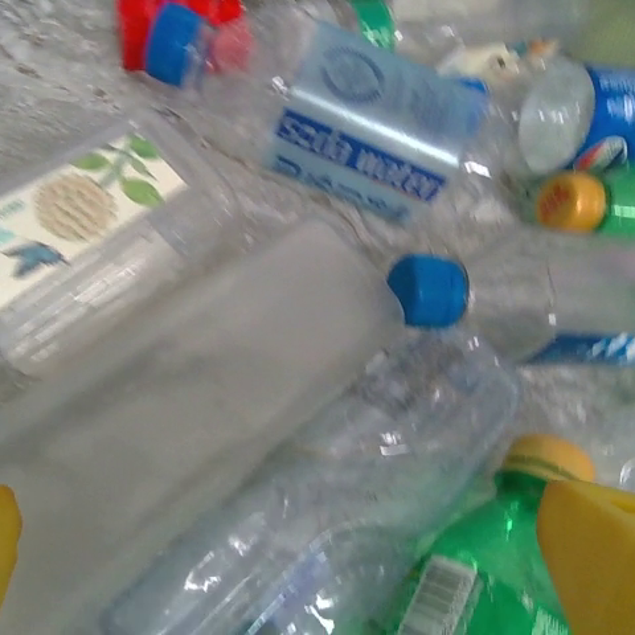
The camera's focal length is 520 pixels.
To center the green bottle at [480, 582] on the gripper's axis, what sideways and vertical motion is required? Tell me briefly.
Shift 6.2 centimeters to the right and 6.7 centimeters down.

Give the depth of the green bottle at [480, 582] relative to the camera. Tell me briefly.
It's roughly 15.5 centimeters from the lens.

